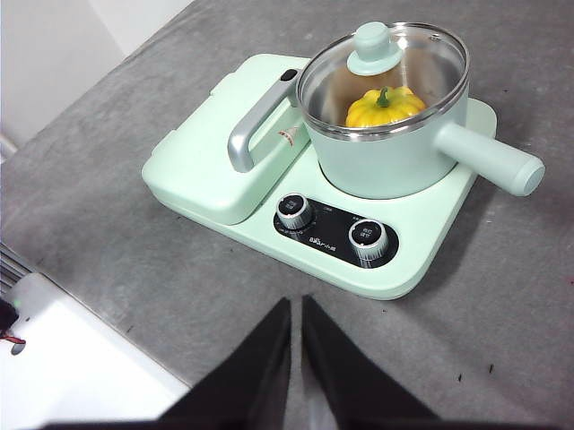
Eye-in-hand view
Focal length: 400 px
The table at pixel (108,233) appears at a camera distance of 57.5 centimeters.
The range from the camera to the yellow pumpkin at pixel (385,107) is 39.9 centimeters.
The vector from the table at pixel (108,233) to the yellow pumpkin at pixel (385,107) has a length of 41.5 centimeters.
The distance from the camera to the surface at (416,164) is 36.1 centimeters.
